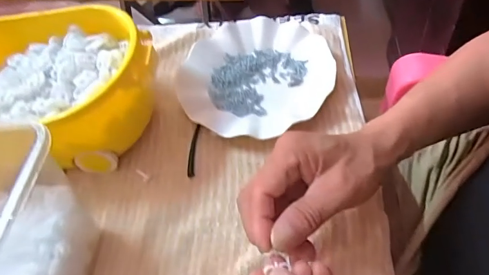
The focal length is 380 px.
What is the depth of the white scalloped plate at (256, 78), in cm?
45.3
